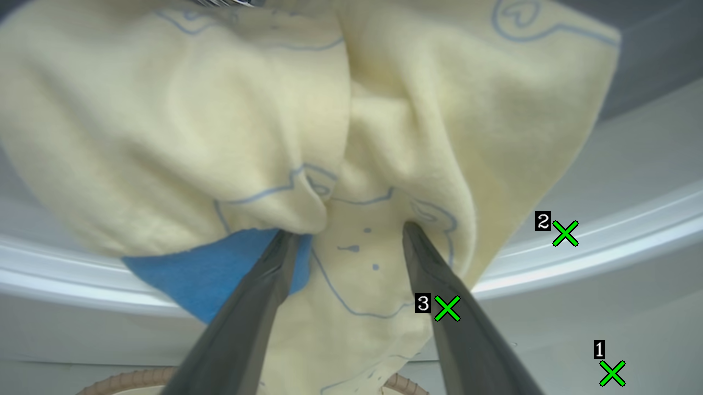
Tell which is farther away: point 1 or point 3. point 1
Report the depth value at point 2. ~12.6 cm
